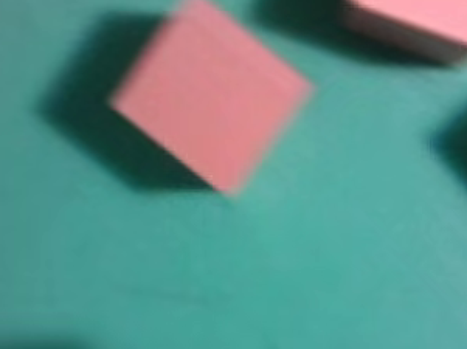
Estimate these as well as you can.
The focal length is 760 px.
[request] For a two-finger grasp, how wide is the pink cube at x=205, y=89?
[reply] My estimate is 32 mm.
